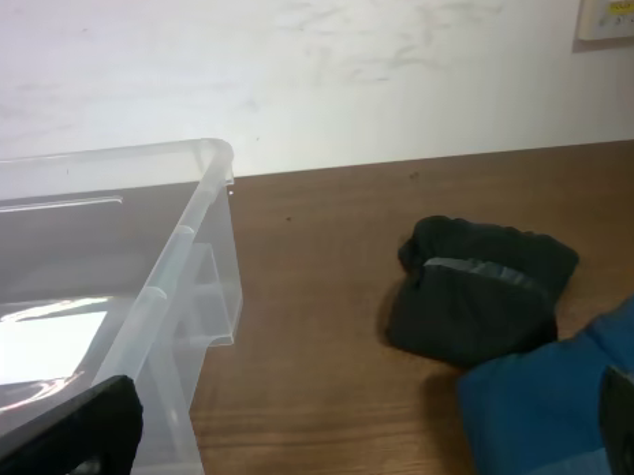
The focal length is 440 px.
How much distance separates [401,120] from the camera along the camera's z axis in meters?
0.59

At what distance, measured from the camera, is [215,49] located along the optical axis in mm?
546

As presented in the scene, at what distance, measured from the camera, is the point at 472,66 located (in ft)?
1.80

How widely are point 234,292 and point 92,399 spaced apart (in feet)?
0.95

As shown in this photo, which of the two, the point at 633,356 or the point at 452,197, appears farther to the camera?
the point at 452,197

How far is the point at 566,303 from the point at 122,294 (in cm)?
38.5

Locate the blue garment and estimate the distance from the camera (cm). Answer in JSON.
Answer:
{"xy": [573, 401], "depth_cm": 20.1}

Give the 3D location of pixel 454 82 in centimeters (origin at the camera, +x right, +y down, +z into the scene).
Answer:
(17.9, -20.1, 56.1)

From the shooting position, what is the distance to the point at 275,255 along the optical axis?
45.5 cm

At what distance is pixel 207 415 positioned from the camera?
30.1 centimetres

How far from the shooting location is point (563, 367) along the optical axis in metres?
0.21

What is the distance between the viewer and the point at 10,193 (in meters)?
0.37

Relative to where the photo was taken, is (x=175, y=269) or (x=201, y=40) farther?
(x=201, y=40)

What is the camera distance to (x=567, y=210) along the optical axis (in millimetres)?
461

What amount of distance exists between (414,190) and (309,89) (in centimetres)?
18.7

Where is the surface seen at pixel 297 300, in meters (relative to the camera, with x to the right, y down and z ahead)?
(-0.016, 0.055, 0.390)

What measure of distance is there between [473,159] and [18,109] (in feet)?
1.96

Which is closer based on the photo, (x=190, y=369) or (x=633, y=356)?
(x=633, y=356)
